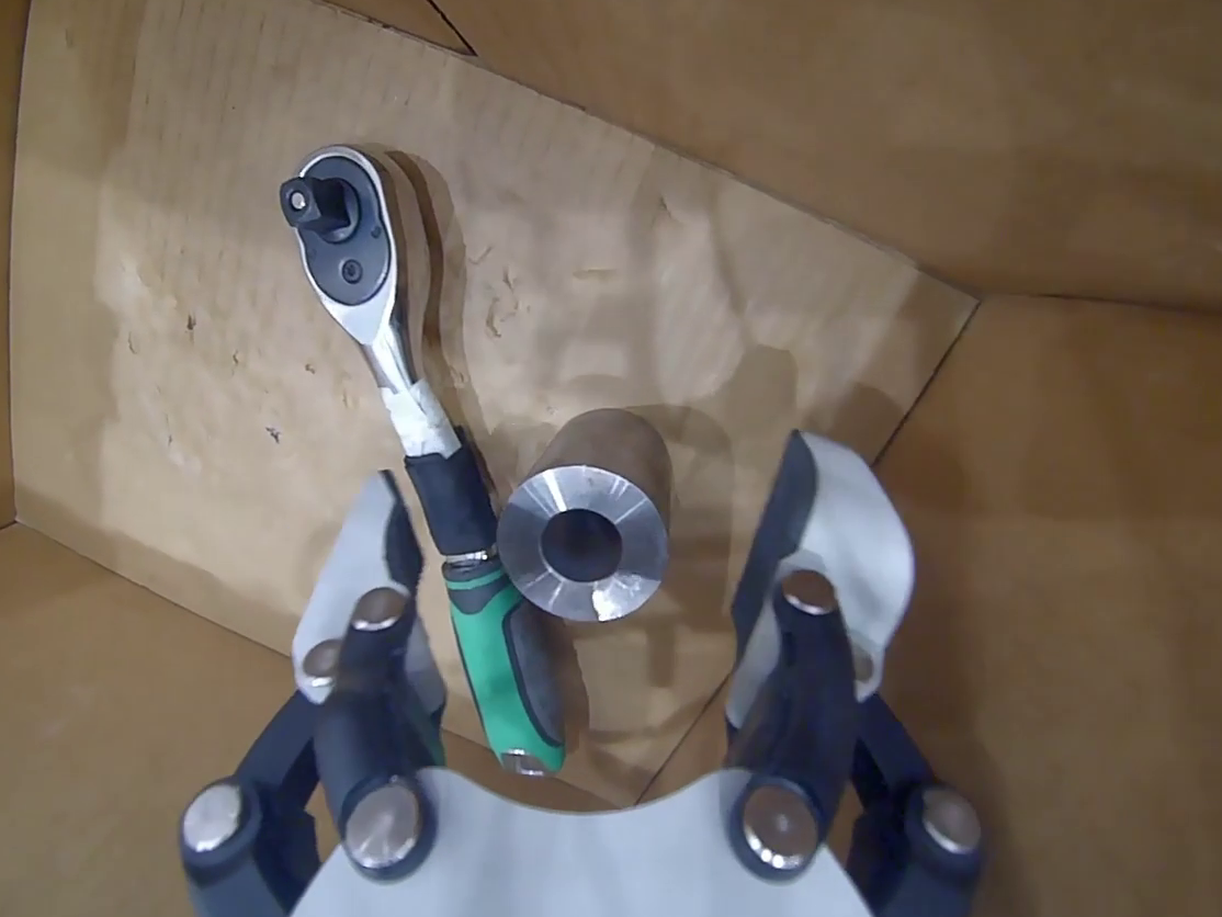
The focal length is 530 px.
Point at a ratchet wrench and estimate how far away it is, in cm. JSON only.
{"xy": [352, 213], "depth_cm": 12.6}
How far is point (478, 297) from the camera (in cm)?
15.1
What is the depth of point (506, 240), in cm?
14.5
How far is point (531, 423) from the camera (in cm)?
16.1
